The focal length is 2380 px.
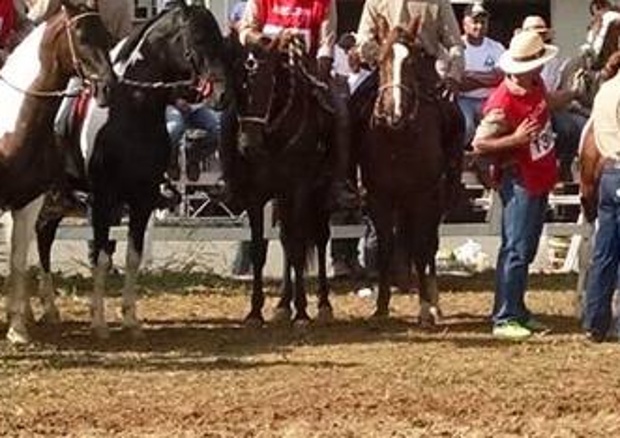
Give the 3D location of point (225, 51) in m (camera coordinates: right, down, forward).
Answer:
(-0.57, -1.13, 16.10)

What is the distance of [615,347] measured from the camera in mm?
15747

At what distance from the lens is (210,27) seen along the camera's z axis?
631 inches

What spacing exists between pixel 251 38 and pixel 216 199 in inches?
140

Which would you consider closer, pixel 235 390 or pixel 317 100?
pixel 235 390

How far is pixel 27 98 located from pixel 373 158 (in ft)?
8.91

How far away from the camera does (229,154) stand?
17044 mm

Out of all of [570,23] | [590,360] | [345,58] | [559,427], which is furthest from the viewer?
[570,23]

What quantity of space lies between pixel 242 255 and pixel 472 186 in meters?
2.20

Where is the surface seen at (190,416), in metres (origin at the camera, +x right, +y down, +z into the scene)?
(-0.63, 1.03, 12.48)

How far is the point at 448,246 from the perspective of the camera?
882 inches

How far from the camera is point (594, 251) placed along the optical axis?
15.9 m

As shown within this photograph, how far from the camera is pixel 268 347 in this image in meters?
15.9

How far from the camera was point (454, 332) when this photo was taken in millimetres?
16899

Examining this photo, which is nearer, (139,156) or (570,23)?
(139,156)

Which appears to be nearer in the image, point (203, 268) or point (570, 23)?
point (203, 268)

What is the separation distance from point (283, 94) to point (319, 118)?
0.38 m

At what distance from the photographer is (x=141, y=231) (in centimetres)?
1664

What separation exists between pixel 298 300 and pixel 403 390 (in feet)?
12.3

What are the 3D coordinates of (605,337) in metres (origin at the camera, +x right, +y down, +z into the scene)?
(2.00, 0.81, 16.08)

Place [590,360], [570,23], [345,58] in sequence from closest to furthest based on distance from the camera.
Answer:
[590,360], [345,58], [570,23]

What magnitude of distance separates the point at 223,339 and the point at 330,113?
6.22ft

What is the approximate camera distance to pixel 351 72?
19.6 meters
